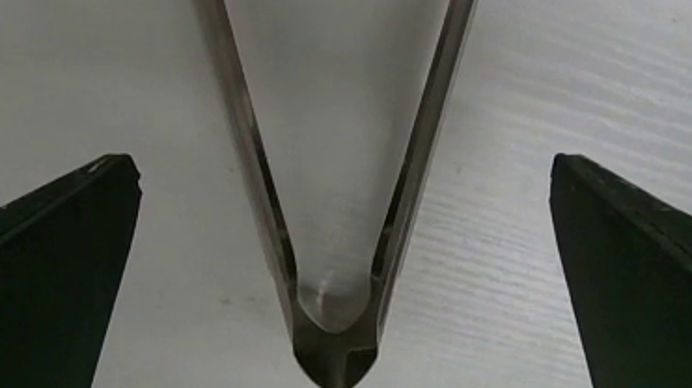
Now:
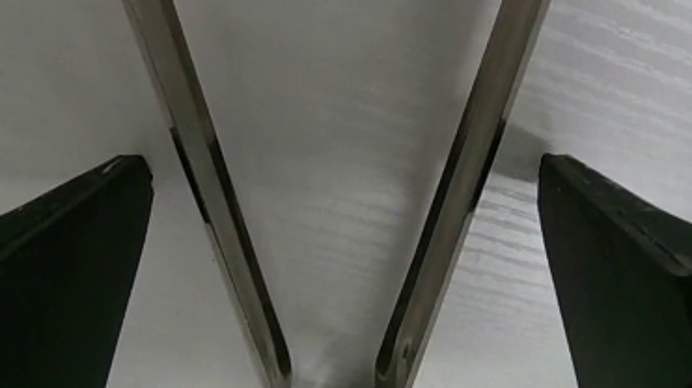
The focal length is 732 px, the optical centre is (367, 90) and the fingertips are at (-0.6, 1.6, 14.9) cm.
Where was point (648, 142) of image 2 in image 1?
[600, 62]
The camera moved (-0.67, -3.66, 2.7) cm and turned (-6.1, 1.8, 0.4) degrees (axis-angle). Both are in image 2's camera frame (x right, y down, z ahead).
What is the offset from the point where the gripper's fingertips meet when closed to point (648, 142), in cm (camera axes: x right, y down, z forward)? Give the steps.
Match in image 1: (600, 62)
Lens distortion: small
Without the rotation = (600, 62) rotated by (6.1, -1.8, -0.4) degrees = (577, -18)
Shift in y = -18 - 142 = -160 px
Pixels from centre = -18 - 90 = -108 px
Depth = (focal length * move down - pixels from centre * move ahead) / shift = (732 * (-3.66) - (-108) * 2.7) / (-160) = (-2679.12 - (-291.6)) / (-160) = -2387.52 / (-160) = 14.9 cm
Right of the camera = (x - centre x) * depth / focal length = (648 - 367) * 14.9 / 732 = 5.7 cm
Down from the camera = (y - centre y) * depth / focal length = (142 - 90) * 14.9 / 732 = 1.1 cm
From the fingertips = (right, down, depth) - fingertips = (5.7, 1.1, 14.9) - (-0.6, 1.6, 14.9) = (6.3, -0.5, 0.0) cm
Between the fingers? no
